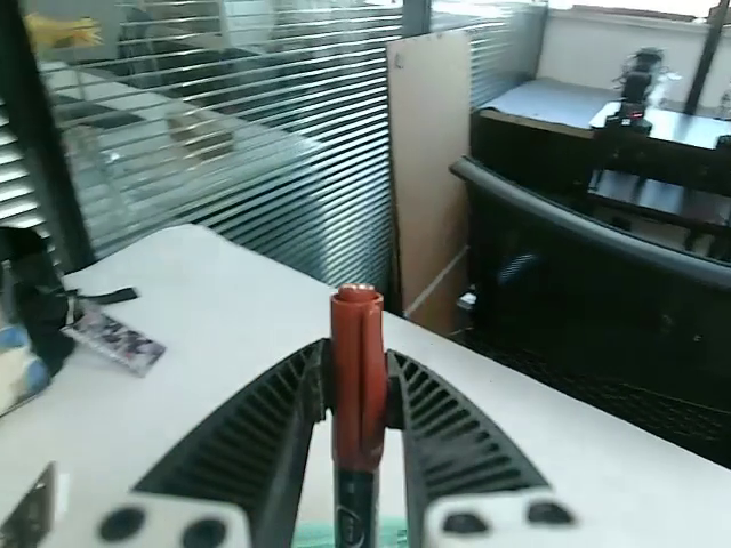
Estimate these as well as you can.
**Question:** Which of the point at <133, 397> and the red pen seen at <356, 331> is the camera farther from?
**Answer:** point at <133, 397>

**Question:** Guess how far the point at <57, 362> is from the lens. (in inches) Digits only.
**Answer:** 21.9

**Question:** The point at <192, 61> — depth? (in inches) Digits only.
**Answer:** 31.5

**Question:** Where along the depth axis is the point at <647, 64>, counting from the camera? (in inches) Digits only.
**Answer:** 43.9

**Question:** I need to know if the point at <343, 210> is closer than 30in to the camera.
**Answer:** no

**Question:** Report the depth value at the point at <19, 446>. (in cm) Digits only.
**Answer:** 48.2

